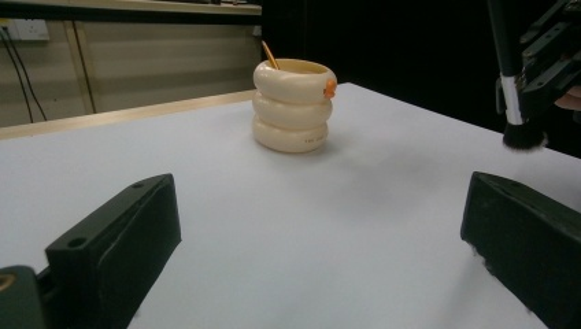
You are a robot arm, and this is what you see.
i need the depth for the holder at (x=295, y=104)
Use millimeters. ~343 mm
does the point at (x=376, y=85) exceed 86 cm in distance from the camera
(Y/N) Y
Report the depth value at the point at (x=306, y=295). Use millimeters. ~202 mm
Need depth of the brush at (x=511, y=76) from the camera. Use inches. ~7 in
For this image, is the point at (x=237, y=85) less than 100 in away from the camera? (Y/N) Y
